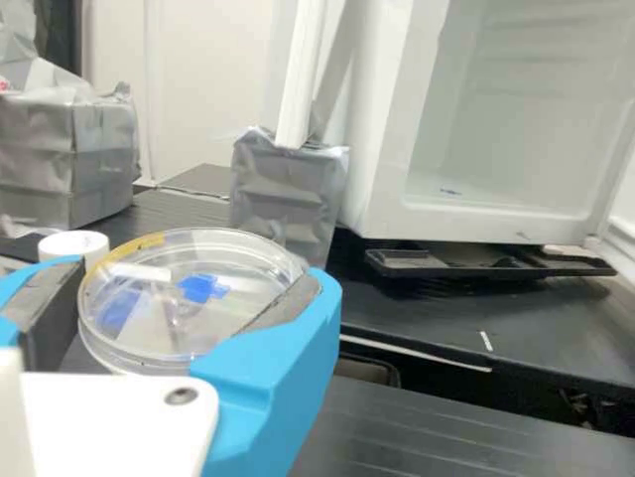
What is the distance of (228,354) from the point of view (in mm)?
80

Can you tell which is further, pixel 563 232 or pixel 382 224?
pixel 563 232

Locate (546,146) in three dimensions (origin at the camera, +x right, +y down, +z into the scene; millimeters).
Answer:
(290, -118, 563)

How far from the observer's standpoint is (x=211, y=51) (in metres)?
1.037

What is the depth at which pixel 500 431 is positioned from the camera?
0.711 ft

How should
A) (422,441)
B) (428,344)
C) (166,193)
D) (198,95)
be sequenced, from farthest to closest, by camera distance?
1. (198,95)
2. (166,193)
3. (428,344)
4. (422,441)

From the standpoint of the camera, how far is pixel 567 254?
52.3 centimetres

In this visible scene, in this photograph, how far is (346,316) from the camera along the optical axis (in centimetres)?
32.9

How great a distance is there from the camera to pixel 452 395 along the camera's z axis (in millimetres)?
314

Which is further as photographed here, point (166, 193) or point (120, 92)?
point (166, 193)

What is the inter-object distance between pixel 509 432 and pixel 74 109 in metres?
0.400

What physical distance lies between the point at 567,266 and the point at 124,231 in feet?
1.554

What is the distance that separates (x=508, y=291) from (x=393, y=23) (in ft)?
0.892

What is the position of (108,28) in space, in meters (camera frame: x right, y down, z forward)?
(-0.528, -0.522, 1.086)

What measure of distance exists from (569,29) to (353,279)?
438mm

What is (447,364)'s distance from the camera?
31.3cm

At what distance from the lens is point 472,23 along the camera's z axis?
0.678 metres

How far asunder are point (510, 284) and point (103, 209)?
0.427 m

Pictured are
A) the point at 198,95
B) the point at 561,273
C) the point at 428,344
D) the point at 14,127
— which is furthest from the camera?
the point at 198,95

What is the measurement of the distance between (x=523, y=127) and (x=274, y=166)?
409 mm

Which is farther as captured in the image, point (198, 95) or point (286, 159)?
point (198, 95)

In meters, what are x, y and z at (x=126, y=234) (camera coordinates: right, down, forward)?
(-0.192, -0.004, 0.428)

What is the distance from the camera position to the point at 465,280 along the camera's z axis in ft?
1.450
